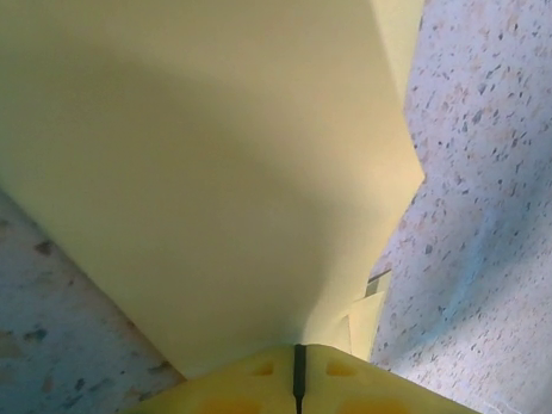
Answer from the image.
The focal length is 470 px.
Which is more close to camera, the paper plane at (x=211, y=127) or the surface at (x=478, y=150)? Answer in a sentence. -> The nearer to the camera, of the paper plane at (x=211, y=127) and the surface at (x=478, y=150), is the paper plane at (x=211, y=127).
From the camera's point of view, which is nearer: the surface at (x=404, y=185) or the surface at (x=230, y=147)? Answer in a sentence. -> Of the surface at (x=404, y=185) and the surface at (x=230, y=147), the camera is closer to the surface at (x=230, y=147).
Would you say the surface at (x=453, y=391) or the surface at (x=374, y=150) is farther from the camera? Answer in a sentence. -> Between the surface at (x=453, y=391) and the surface at (x=374, y=150), the greater distance from the camera belongs to the surface at (x=453, y=391).
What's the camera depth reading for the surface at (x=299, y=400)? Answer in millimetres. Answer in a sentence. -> The surface at (x=299, y=400) is at a depth of 69 millimetres.
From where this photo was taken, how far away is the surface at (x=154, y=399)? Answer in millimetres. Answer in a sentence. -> The depth of the surface at (x=154, y=399) is 69 millimetres.
